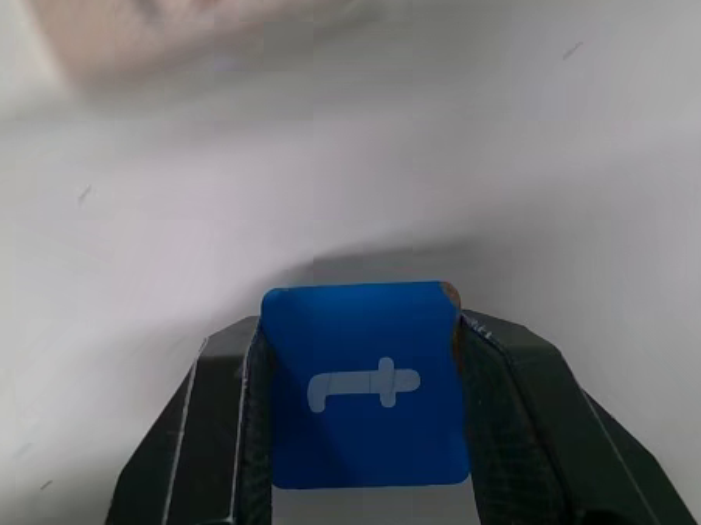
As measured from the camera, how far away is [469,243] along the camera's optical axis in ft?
0.398

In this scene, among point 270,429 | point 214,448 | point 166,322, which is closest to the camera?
point 214,448

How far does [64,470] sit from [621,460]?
0.092 meters

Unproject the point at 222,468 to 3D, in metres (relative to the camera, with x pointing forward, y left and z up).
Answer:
(0.061, 0.013, -0.021)

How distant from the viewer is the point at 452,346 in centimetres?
9.3

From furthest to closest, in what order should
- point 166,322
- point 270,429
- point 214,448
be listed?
point 166,322
point 270,429
point 214,448

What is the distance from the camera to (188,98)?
0.380ft

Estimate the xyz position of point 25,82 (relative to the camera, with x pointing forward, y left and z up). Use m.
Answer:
(0.113, 0.061, 0.034)

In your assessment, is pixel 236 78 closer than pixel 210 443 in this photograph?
No

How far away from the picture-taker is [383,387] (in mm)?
92

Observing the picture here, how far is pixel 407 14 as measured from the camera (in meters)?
0.125

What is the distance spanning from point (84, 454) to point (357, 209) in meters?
0.069

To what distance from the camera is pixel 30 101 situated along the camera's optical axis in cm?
11.3

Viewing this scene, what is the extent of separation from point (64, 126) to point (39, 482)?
0.066 metres

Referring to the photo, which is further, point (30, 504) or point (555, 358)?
point (30, 504)

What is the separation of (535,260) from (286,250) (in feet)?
0.159

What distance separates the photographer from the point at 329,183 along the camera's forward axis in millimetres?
120

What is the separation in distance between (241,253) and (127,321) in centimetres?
2.5

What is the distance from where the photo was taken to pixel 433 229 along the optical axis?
121 mm

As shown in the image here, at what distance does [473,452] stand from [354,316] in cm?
2.6

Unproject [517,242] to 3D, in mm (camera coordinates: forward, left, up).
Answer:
(122, -32, 4)

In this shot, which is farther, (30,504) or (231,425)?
(30,504)

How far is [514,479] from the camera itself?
70 millimetres
